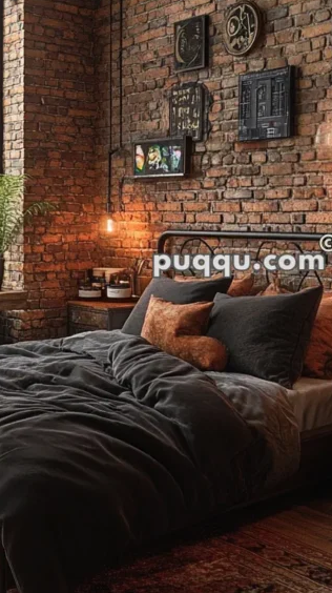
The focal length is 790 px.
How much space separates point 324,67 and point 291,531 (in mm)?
2599

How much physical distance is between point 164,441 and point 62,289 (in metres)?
3.35

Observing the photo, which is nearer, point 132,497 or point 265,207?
point 132,497

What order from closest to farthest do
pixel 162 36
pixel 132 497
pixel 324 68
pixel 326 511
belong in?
pixel 132 497
pixel 326 511
pixel 324 68
pixel 162 36

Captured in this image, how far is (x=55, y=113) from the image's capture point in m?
6.22

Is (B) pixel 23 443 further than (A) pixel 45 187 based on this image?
No

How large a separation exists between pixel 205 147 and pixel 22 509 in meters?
3.41

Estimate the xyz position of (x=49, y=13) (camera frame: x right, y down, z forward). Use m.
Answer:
(-0.92, -2.26, 6.10)

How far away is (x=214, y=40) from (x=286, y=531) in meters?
3.24

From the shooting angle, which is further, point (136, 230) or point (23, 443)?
point (136, 230)

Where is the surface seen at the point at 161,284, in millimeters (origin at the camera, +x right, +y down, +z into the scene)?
(-30, -77, 4899)

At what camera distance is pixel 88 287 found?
6215 millimetres

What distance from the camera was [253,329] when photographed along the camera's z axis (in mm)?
4159

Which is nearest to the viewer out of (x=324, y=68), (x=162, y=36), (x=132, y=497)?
(x=132, y=497)

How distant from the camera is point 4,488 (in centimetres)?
265

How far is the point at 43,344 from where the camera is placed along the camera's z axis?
4602 millimetres

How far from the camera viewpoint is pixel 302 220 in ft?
15.9

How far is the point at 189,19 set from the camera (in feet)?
17.9

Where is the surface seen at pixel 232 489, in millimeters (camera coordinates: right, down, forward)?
(268, 780, 3344)

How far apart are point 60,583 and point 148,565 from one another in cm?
79

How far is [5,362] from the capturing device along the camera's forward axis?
13.7 ft

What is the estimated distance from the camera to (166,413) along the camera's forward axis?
133 inches

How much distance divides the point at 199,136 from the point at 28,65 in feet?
5.20
